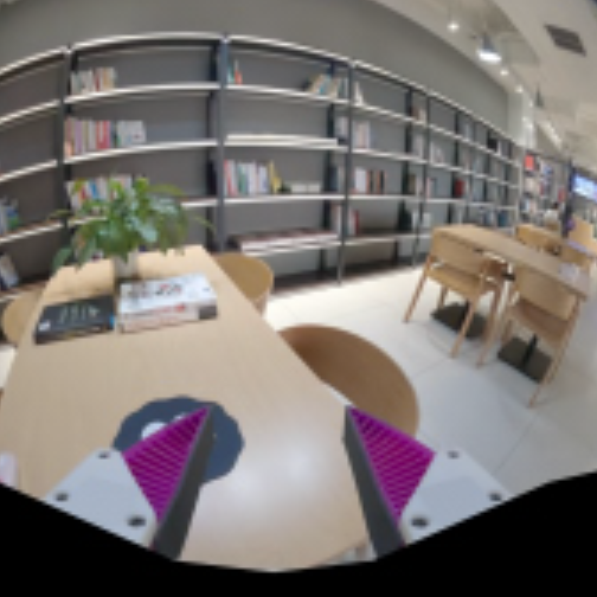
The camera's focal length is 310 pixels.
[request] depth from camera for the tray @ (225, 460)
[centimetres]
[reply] 42.9
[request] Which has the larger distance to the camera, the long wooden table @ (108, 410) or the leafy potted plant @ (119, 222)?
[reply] leafy potted plant
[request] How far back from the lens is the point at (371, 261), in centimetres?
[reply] 351.7
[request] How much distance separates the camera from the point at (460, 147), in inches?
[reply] 134.9
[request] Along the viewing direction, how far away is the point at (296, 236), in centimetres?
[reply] 265.1
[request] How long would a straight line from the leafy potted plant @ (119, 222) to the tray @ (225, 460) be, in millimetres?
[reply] 709
